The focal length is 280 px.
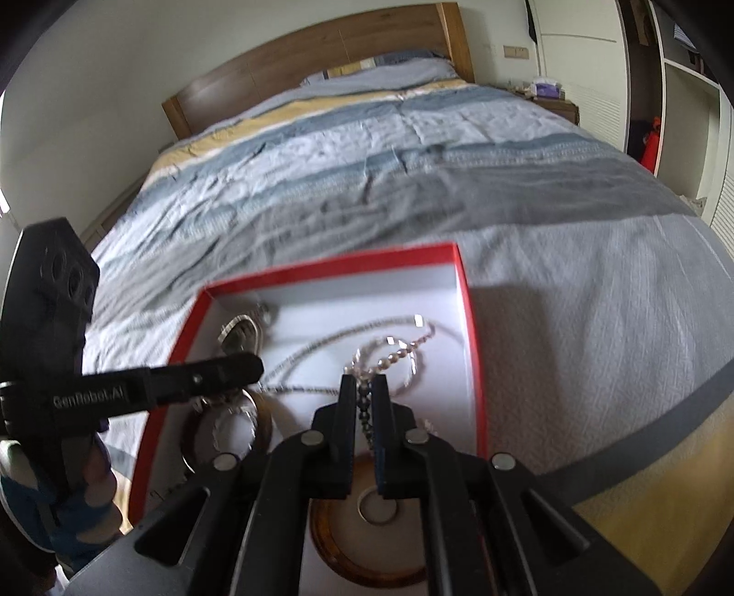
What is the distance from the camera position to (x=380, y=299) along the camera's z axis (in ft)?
0.64

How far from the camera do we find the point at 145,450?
0.433 feet

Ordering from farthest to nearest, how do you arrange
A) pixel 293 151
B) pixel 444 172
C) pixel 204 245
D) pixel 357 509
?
pixel 293 151
pixel 204 245
pixel 444 172
pixel 357 509

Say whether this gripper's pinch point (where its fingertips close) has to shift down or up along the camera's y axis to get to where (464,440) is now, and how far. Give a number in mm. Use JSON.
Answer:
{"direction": "down", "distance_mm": 30}

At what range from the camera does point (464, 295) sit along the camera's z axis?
139 mm

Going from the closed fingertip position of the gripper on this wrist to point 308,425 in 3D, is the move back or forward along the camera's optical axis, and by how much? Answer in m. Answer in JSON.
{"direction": "forward", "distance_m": 0.024}

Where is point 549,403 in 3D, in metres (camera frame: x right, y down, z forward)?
(0.098, 0.050, 0.118)

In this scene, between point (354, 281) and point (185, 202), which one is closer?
point (354, 281)

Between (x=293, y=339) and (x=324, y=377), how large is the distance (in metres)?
0.04

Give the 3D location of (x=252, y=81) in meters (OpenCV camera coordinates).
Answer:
(-0.633, -1.300, 1.126)

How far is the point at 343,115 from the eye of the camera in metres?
0.73

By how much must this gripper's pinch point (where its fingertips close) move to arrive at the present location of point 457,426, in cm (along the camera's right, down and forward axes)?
(4.7, 2.4, 0.1)

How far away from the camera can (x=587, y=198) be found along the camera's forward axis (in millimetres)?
215

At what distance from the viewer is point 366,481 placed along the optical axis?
0.404 ft

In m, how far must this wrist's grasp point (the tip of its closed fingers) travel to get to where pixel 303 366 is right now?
0.07

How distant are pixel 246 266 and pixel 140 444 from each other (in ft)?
0.68

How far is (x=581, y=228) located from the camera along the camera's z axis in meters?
0.19

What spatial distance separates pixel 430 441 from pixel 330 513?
83mm

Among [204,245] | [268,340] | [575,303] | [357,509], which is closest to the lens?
[357,509]

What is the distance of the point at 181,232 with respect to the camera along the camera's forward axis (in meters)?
0.43

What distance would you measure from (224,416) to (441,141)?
1.560 ft

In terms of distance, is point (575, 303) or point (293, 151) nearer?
point (575, 303)

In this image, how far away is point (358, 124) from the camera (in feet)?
1.93

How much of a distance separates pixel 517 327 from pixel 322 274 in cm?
13.2

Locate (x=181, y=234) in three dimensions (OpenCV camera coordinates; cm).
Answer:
(-33.2, -13.5, 42.5)

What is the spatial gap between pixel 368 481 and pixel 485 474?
0.262ft

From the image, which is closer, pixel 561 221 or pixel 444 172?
pixel 561 221
